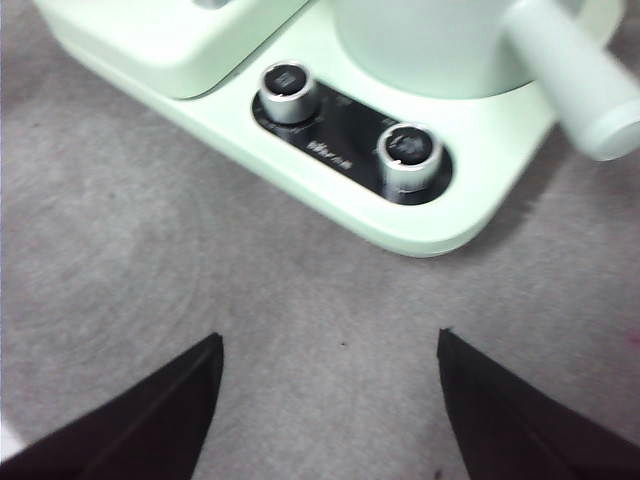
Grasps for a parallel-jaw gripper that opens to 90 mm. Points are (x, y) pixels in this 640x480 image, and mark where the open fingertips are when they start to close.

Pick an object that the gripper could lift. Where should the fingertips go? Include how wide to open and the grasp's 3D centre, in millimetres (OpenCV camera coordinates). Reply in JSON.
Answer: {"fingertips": [[246, 109], [333, 90]], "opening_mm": 56, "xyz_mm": [-24, -86, 281]}

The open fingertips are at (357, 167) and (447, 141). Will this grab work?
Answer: Yes

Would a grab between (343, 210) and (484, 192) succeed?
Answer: No

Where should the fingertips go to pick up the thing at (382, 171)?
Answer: [[358, 160], [457, 167]]

